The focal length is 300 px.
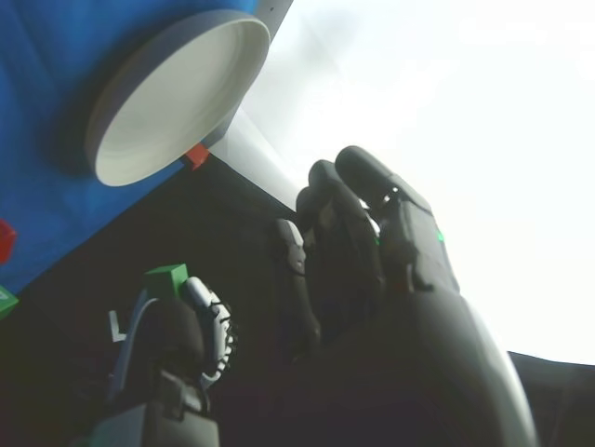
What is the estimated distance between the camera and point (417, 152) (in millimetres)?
495

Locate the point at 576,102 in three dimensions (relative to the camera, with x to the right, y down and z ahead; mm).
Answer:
(314, -164, 364)

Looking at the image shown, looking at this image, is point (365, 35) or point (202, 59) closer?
point (202, 59)

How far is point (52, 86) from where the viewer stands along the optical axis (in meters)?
0.16

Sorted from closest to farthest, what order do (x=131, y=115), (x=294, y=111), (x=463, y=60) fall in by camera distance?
(x=131, y=115)
(x=463, y=60)
(x=294, y=111)

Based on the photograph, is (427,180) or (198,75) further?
(427,180)

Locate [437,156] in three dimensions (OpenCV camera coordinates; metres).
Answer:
(0.190, -0.129, 0.488)

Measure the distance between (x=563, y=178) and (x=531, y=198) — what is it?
5.1 centimetres

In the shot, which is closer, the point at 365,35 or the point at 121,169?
the point at 121,169

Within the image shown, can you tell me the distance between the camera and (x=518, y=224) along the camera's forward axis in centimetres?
50.6

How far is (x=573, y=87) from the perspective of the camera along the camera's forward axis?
355 mm

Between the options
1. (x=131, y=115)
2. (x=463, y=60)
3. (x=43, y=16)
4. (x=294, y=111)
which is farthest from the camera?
(x=294, y=111)

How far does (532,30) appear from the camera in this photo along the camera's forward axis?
1.097ft

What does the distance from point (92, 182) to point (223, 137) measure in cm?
36.5

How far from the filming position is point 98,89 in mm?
194

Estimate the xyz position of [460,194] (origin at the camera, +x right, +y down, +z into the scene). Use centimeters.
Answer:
(23.9, -7.4, 51.5)

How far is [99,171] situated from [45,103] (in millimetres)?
81

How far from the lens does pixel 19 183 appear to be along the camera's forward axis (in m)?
0.21

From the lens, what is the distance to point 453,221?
556 millimetres

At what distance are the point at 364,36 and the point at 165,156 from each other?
29.9 centimetres

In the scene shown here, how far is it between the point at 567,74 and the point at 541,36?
56 millimetres

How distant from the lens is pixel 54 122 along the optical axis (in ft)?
0.62

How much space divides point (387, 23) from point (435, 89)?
0.349 feet
